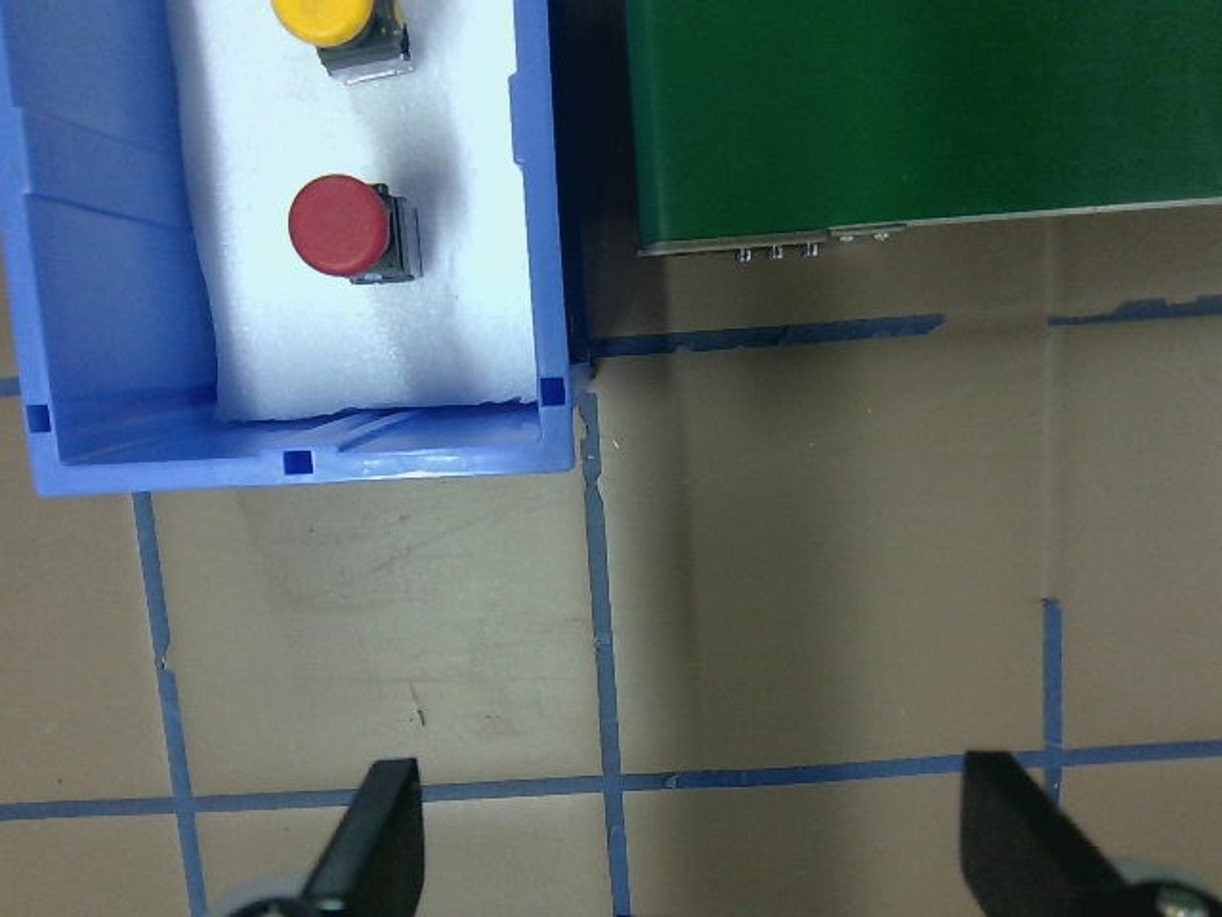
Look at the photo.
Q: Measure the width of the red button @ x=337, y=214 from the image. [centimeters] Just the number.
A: 4
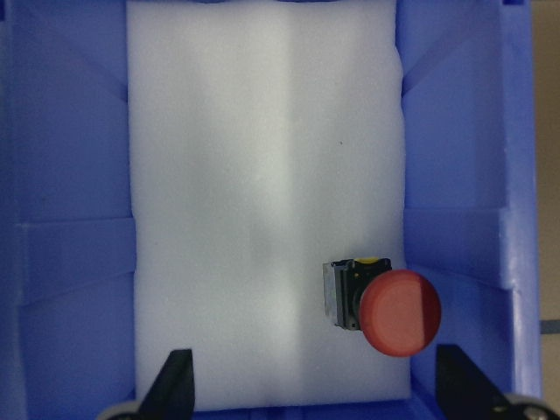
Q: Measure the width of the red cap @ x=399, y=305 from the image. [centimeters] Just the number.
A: 4
